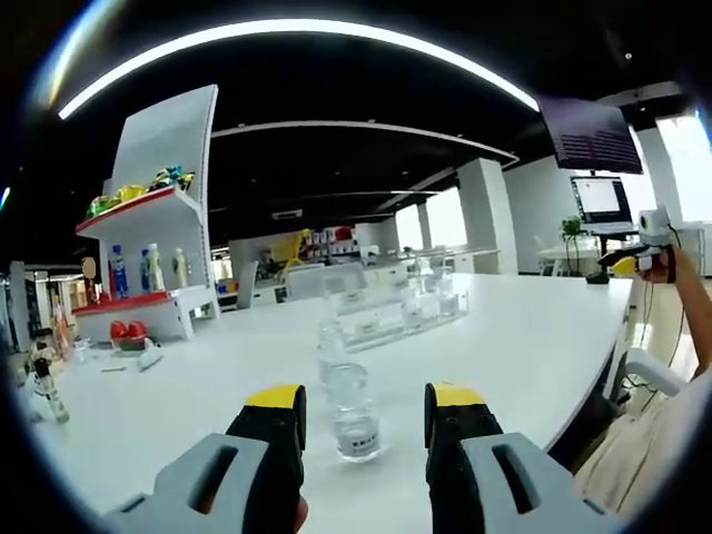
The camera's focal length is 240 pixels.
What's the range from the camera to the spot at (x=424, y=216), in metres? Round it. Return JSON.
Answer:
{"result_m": 5.75}
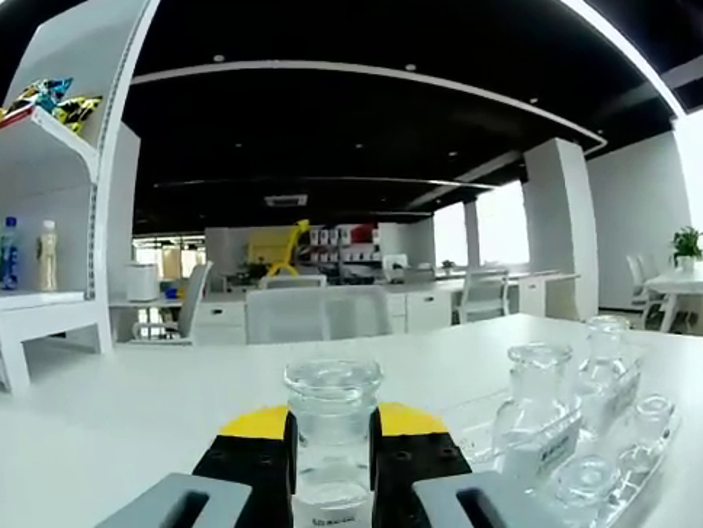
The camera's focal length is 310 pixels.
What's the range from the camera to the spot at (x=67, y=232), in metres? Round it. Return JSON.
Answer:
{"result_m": 0.53}
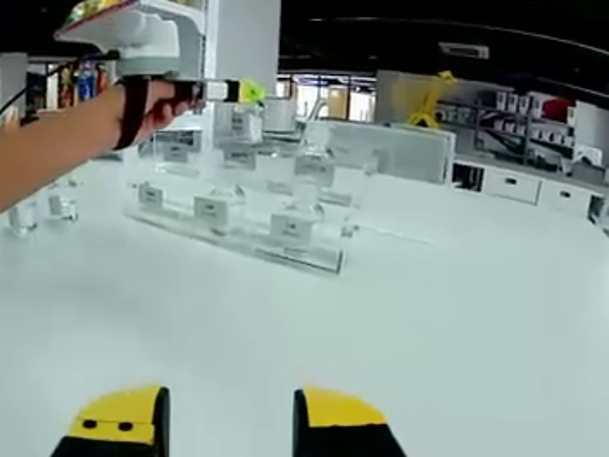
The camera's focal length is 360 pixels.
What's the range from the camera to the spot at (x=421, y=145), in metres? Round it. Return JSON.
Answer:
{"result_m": 1.15}
